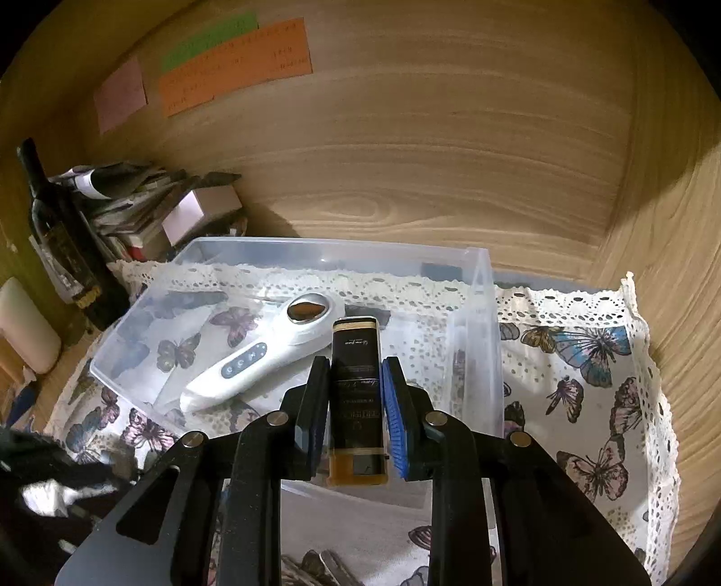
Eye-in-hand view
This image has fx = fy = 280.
Can you tell how far pixel [132, 433] is from the camera? Roughly is fine.
16 centimeters
how far away is the dark bottle at pixel [357, 396] from the camera in this shot
Roughly is fine.
11 centimeters
